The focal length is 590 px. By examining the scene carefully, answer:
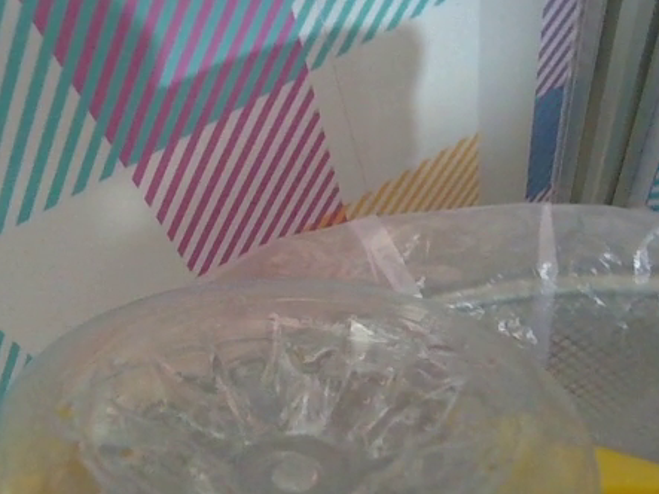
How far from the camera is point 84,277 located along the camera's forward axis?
0.260 m

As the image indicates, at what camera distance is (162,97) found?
0.728 feet

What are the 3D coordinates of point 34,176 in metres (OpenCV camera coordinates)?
(-0.113, -0.027, 0.215)

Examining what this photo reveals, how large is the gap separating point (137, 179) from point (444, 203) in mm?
191

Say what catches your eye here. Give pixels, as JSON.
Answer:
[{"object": "clear bottle", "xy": [286, 451]}]

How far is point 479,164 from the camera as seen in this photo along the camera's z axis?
0.351m

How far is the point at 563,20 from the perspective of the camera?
307 mm

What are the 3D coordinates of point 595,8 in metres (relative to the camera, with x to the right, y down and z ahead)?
(0.132, -0.119, 0.300)

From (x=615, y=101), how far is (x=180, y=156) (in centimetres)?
23.7

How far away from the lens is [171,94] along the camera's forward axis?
0.223 metres

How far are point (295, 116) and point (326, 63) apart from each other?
0.027m

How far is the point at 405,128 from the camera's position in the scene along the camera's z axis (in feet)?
0.987

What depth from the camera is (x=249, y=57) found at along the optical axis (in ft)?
0.755

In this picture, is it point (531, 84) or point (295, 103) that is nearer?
point (295, 103)

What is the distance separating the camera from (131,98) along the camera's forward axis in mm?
216

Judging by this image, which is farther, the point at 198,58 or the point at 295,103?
the point at 295,103

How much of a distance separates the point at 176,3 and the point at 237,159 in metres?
0.076

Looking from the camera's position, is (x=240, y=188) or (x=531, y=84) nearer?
(x=240, y=188)
